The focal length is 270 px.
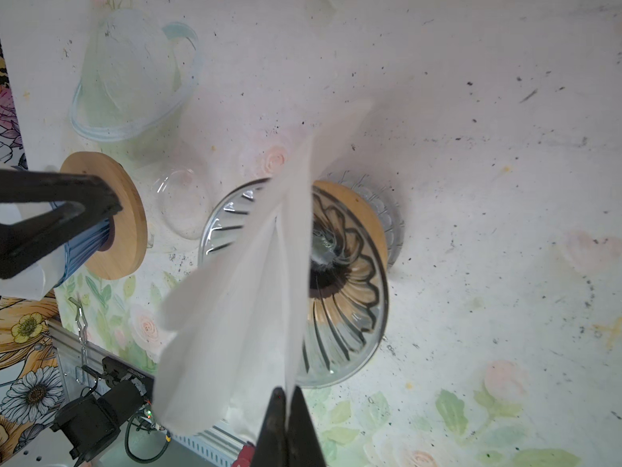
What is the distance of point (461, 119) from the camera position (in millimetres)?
244

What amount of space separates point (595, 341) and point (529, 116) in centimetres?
18.3

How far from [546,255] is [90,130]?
58.6 cm

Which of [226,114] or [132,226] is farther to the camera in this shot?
[226,114]

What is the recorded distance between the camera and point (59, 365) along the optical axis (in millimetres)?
606

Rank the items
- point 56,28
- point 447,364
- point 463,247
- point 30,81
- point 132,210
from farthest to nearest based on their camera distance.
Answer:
point 30,81, point 56,28, point 447,364, point 463,247, point 132,210

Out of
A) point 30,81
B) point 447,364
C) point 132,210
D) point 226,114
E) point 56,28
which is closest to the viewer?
point 132,210

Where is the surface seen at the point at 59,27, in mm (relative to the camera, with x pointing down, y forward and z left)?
(-281, 373, 367)

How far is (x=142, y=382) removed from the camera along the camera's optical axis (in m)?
0.474

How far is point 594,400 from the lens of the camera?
25.3 cm

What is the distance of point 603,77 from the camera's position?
214 millimetres

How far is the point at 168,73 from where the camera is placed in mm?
329

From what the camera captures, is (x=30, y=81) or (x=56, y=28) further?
(x=30, y=81)

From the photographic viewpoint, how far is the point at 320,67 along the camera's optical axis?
0.890 ft

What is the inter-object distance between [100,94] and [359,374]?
51.1 cm

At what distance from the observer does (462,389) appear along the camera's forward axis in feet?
0.947

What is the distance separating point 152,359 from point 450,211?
1.735 feet

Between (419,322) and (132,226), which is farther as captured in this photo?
(419,322)

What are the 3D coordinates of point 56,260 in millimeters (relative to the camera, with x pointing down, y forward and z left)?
(19, 183, 192)

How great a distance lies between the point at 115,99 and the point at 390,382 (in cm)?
50.6

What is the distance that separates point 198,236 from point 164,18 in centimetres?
24.9

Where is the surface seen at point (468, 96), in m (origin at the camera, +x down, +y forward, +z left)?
(-0.104, 0.239, -0.128)

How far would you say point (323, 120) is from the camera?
0.280 metres
